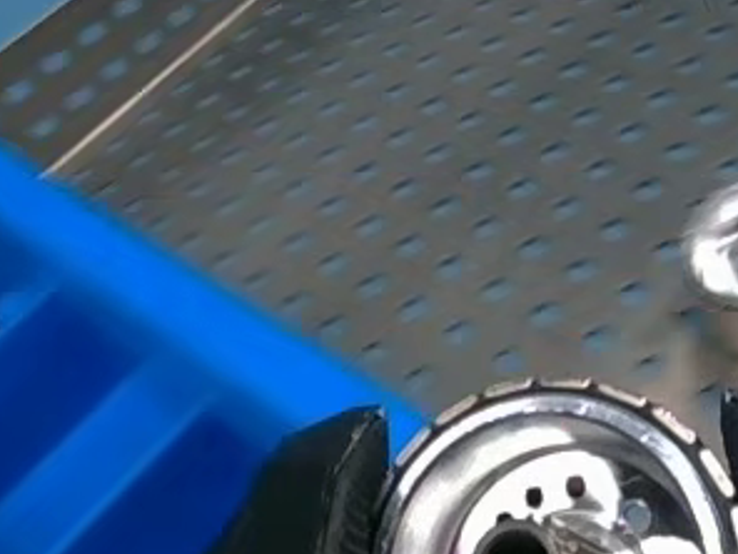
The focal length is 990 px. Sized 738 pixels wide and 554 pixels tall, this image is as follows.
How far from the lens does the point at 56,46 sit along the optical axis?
39.8 centimetres

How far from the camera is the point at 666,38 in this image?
0.293 metres

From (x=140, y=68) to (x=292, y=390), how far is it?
0.268 m

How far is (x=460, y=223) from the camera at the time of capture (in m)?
0.273

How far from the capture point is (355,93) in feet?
1.100

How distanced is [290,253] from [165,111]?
10.7cm

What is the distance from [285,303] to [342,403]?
129 mm

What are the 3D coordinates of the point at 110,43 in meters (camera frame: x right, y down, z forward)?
(-0.101, -0.092, 0.399)

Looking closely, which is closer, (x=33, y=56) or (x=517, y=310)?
(x=517, y=310)

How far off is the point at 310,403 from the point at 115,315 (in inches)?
2.29

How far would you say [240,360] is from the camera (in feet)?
0.551

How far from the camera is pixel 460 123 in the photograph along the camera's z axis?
303 millimetres

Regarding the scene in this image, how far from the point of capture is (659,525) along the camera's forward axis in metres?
0.088

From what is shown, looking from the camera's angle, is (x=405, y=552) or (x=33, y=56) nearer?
(x=405, y=552)

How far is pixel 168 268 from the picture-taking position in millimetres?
189

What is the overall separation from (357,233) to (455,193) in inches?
1.21

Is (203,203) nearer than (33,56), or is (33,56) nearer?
(203,203)

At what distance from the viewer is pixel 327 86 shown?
34.4 cm

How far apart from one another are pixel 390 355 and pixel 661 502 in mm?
165

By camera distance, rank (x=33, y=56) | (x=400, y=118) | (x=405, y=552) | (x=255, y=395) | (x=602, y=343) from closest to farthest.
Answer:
(x=405, y=552) → (x=255, y=395) → (x=602, y=343) → (x=400, y=118) → (x=33, y=56)

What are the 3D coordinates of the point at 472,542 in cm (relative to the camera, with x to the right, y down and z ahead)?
(1.0, 2.5, 9.2)

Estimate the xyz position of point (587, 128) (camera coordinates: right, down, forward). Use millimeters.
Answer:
(63, -42, 278)

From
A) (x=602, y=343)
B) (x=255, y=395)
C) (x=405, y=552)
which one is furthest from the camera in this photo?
(x=602, y=343)
